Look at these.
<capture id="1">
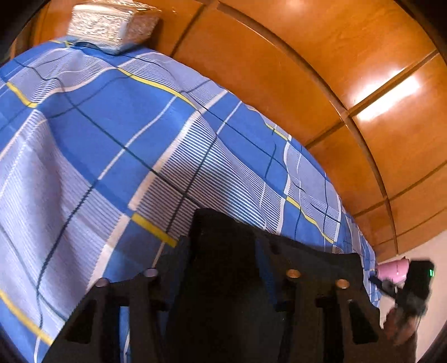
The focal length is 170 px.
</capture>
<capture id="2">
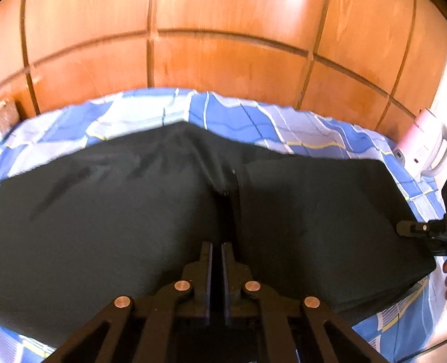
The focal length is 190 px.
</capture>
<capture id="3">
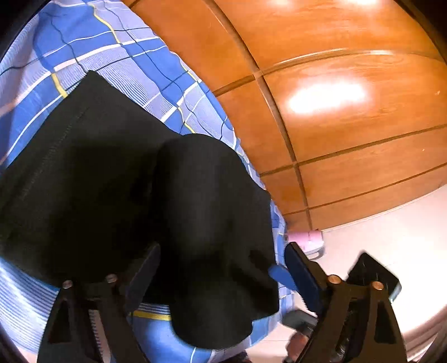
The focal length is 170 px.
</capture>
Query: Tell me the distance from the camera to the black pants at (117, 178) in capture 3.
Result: 15.9 cm
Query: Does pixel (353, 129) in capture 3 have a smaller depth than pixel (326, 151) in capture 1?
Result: nope
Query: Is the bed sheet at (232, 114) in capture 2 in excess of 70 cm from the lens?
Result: nope
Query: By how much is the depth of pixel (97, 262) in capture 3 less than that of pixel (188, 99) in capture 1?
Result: 11.5 cm
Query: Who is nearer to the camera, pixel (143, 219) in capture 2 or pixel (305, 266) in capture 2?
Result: pixel (305, 266) in capture 2
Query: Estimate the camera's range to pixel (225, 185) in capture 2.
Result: 16.5 cm
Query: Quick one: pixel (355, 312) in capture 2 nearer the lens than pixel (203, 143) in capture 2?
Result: yep
